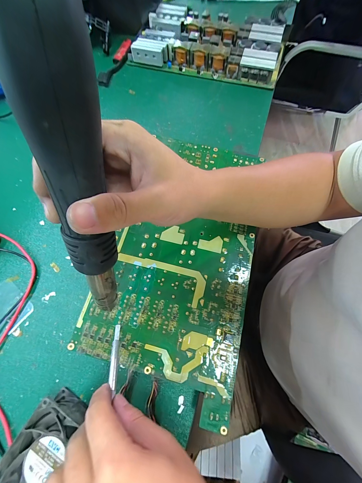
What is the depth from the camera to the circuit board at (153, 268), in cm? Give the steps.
Edge pixels: (248, 156), (201, 428)
Physical size across the view ≈ 38.4 cm
Apparent size = √((248 - 201)² + (428 - 156)²) = 276 px
Focal length ≈ 200 px
Depth = focal length × physical size / apparent size = 200 × 38.4 / 276 = 27.8 cm
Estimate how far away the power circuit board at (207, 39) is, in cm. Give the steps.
Edge pixels: (135, 38), (280, 64)
Physical size across the view ≈ 34.0 cm
Apparent size = √((280 - 135)² + (64 - 38)²) = 147 px
Depth = focal length × physical size / apparent size = 200 × 34.0 / 147 = 46.3 cm
